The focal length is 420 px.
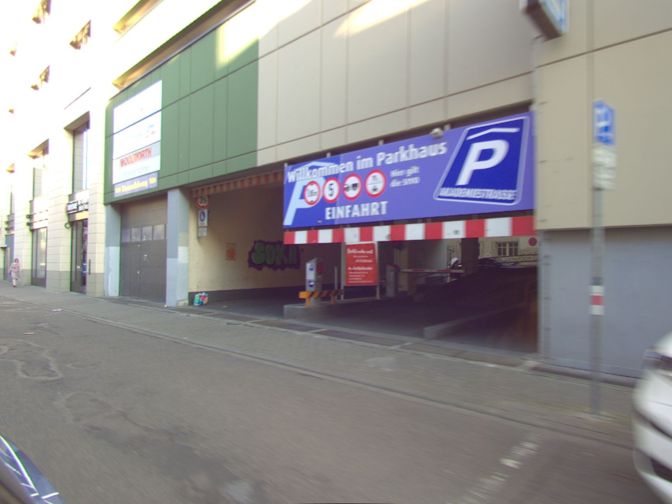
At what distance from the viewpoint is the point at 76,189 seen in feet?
74.1

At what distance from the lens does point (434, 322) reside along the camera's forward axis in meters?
10.1

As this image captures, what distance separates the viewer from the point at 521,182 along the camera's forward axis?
6.51 meters

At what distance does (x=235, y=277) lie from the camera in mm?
16180

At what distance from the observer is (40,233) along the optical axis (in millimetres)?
28338

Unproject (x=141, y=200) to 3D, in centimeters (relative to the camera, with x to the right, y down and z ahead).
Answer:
(-788, -204, 1727)

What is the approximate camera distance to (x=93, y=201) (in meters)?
18.7

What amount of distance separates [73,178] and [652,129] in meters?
24.9

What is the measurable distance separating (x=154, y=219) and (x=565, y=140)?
14557mm

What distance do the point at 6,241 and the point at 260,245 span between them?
1031 inches

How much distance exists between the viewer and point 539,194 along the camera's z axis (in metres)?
6.15

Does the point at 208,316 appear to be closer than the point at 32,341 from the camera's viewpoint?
No

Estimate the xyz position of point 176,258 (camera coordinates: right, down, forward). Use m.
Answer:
(-5.32, 0.21, 14.21)

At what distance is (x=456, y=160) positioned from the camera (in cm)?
726

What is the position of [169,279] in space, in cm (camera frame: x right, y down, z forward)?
(-568, 92, 1450)

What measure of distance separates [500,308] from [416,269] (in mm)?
3455

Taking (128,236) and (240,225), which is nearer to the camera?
(240,225)

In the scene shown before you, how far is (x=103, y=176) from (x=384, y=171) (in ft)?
50.7

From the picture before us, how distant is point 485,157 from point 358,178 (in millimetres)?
2765

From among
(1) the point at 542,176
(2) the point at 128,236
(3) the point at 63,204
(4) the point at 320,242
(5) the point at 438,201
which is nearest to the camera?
(1) the point at 542,176

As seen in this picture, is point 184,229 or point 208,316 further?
point 184,229

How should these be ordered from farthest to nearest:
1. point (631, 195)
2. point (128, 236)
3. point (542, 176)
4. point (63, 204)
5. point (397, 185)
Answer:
1. point (63, 204)
2. point (128, 236)
3. point (397, 185)
4. point (542, 176)
5. point (631, 195)

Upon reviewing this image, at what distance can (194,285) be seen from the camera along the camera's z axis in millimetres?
14923
